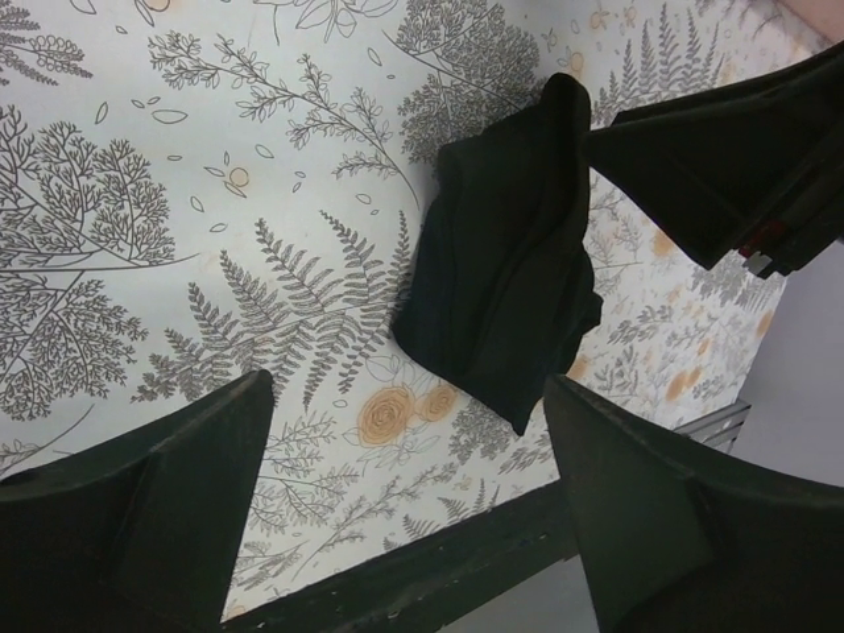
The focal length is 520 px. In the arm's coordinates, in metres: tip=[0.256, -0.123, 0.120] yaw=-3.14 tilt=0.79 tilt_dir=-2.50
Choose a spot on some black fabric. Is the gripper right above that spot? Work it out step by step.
Black fabric: at (503, 306)
Where the gripper would land: (259, 282)
Error right in the image ≈ 0.124 m
Error up in the image ≈ -0.035 m
Image right, in the arm's axes = (cos(yaw), sin(yaw)) = (cos(-3.14), sin(-3.14)) = (-1.000, -0.002)
Image up, in the arm's axes = (-sin(yaw), cos(yaw)) = (0.002, -1.000)
Move = error right × image right + error up × image up = 0.124 × (-1.000, -0.002) + (-0.035) × (0.002, -1.000) = (-0.124, 0.035) m
New position = tip + move = (0.256, -0.123) + (-0.124, 0.035) = (0.132, -0.088) m
Length of the move = √((-0.124)² + 0.035²) = 0.129 m
Lined up (within 0.02 m)? 0.129 ≥ 0.02, so no
